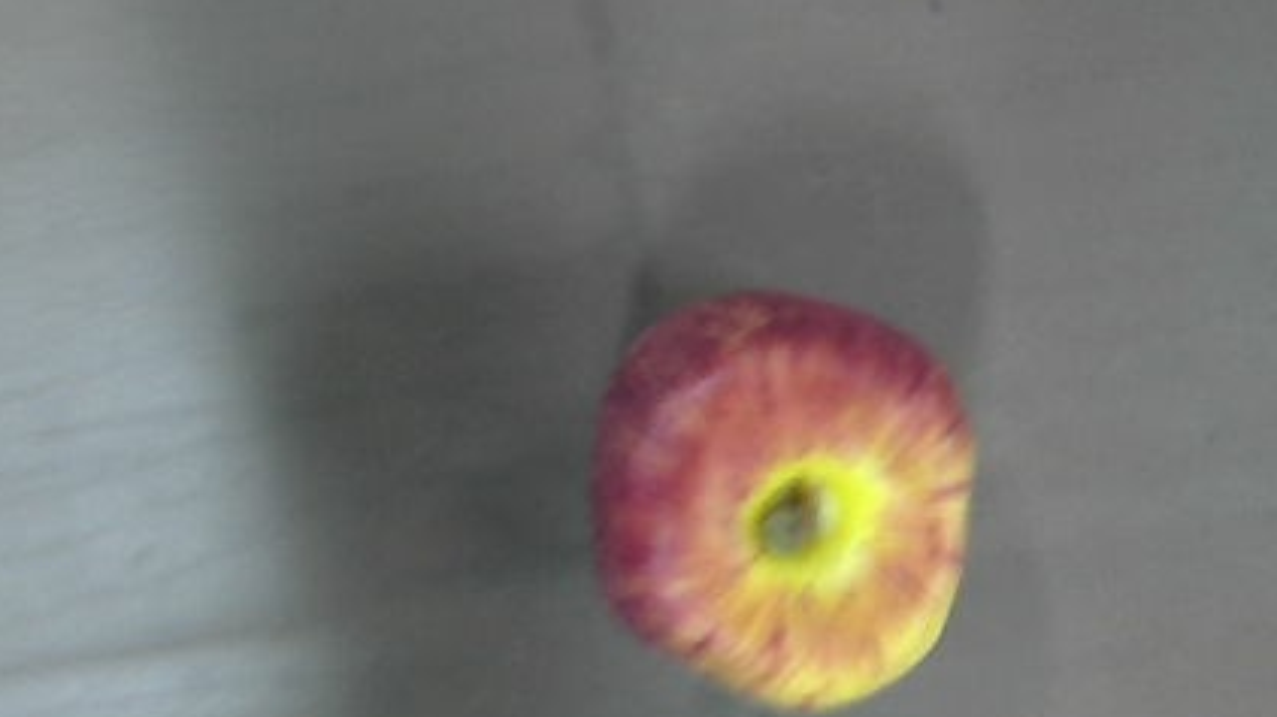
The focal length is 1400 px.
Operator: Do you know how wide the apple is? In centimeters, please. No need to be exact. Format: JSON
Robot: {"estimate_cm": 7}
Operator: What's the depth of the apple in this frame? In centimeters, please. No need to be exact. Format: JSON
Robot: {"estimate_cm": 25}
